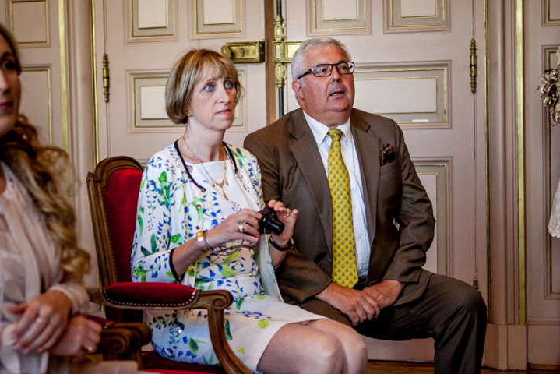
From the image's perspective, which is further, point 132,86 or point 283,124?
point 132,86

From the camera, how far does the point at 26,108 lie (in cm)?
458

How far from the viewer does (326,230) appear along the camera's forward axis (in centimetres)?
279

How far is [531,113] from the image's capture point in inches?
160

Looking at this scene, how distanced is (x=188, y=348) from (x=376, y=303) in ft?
2.27

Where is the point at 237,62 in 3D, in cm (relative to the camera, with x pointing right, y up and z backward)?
(-21, 62, -429)

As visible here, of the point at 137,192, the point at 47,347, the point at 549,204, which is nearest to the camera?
the point at 47,347

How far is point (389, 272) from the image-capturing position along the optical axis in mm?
2816

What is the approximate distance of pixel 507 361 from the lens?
4.08 meters

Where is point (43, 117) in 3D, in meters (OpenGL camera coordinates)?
(-1.25, 0.37, -4.55)

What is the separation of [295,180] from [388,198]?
339 millimetres

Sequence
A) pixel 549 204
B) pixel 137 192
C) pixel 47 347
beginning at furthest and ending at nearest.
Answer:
pixel 549 204, pixel 137 192, pixel 47 347

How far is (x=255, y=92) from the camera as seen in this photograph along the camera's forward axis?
14.0 feet

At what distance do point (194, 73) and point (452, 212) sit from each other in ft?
6.60

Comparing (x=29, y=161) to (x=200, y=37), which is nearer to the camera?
(x=29, y=161)

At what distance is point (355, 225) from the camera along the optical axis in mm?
2889

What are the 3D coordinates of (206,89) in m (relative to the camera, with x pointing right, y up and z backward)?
(-0.21, 0.28, -2.47)

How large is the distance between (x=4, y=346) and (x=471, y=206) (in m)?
2.99

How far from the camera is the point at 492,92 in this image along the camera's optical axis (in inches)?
160

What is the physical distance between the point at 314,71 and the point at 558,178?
1705 mm

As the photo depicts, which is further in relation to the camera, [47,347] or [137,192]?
[137,192]

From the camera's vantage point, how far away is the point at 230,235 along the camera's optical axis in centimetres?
221

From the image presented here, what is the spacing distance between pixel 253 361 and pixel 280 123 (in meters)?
0.98
